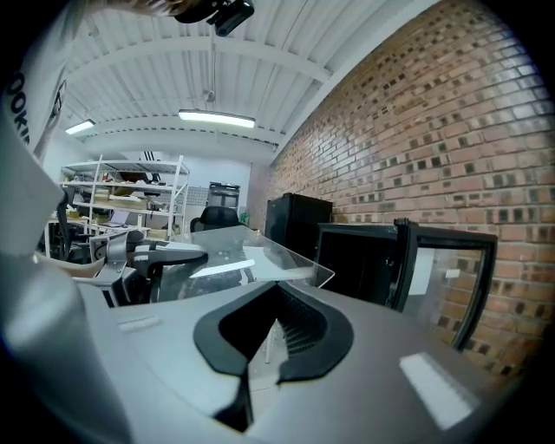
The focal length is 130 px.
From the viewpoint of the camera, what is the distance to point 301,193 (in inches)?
57.34

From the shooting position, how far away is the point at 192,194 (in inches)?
114.51

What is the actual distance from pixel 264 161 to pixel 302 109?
1443mm

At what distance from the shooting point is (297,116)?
1.900 metres

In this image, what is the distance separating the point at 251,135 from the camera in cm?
238.7

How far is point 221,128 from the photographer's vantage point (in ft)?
7.142

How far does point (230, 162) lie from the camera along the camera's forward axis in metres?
5.057

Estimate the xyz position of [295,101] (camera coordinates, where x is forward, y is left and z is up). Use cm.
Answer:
(157.1, -25.6, 173.9)

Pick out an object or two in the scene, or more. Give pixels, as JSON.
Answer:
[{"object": "pane", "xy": [251, 255]}]

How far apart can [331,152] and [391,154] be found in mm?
547

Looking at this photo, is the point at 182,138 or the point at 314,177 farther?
the point at 182,138

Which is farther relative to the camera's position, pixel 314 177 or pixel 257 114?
pixel 257 114

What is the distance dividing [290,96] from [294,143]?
721 mm

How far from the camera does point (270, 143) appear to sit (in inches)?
109.20

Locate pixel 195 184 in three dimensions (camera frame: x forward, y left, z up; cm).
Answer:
(463.0, 327.9, 131.3)

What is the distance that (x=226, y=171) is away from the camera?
500.6cm

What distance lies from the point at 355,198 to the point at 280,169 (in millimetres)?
1722

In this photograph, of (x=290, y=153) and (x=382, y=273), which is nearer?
(x=382, y=273)
